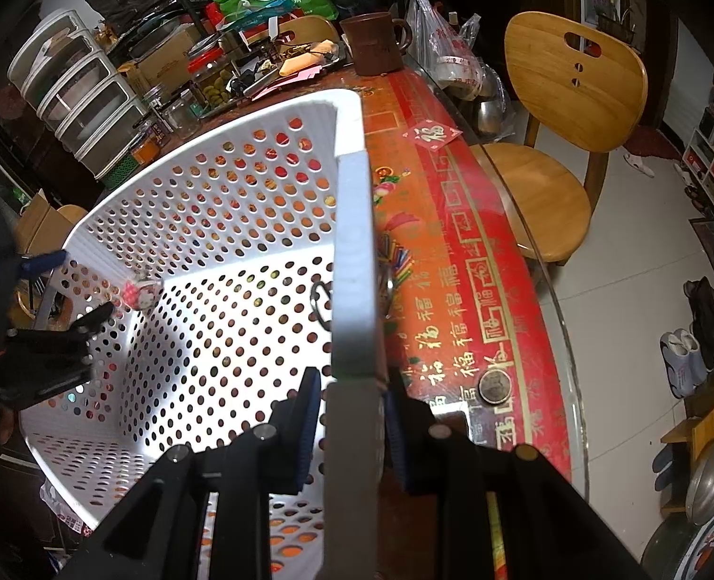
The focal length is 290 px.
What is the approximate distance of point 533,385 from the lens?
15.4 centimetres

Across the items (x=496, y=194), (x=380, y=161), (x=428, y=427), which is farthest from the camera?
(x=380, y=161)

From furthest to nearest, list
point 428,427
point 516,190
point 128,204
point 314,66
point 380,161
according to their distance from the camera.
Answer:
point 516,190, point 314,66, point 380,161, point 128,204, point 428,427

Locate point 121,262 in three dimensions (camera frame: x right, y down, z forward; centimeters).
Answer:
(-25.0, -3.2, 23.5)

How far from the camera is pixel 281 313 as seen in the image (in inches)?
8.04

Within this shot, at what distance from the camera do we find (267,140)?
150 mm

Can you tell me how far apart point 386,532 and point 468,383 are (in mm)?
108

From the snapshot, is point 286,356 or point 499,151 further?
point 499,151

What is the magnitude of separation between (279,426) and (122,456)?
222mm

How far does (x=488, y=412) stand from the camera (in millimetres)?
155

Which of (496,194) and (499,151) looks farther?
(499,151)

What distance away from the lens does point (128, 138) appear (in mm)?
511

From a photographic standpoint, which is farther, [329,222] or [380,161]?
[380,161]

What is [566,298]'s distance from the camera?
34.11 inches

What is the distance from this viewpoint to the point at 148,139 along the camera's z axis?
1.604 ft

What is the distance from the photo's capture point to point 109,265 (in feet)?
0.733

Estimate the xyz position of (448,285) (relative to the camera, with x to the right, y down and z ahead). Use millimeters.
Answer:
(64, -3, 199)

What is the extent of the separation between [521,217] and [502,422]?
0.164 metres

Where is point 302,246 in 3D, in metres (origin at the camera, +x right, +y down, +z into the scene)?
(-0.043, -0.034, 0.223)

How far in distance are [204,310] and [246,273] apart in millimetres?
49

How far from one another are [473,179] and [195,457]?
27.9cm

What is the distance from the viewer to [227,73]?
45.2 cm

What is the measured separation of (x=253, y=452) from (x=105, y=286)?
290mm
